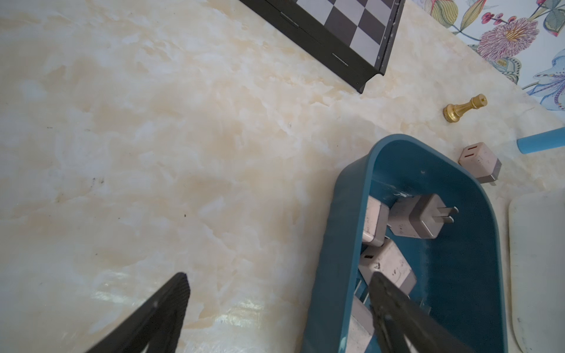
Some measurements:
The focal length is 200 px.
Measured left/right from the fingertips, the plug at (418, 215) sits 133 mm to the right.
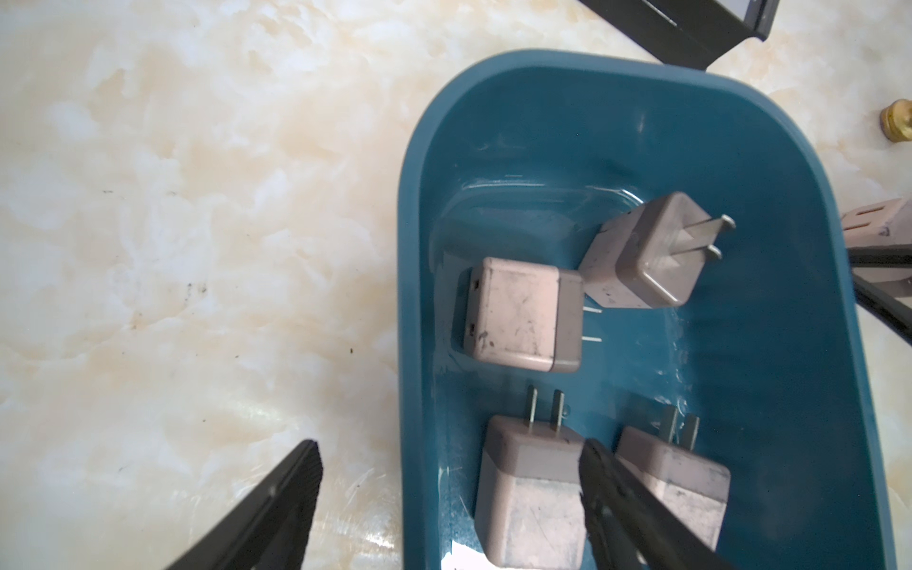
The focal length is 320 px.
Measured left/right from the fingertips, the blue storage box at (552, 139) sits 43 mm to the right.
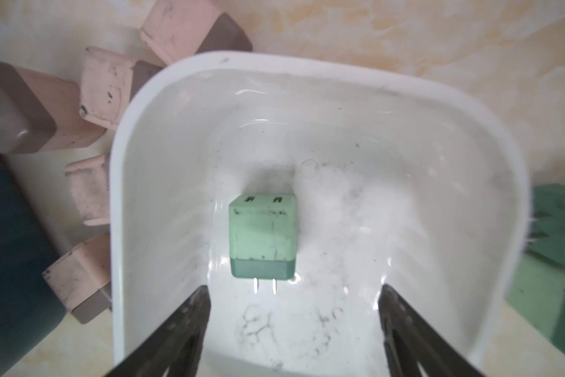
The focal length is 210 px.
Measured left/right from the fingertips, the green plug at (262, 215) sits 20 mm to the left.
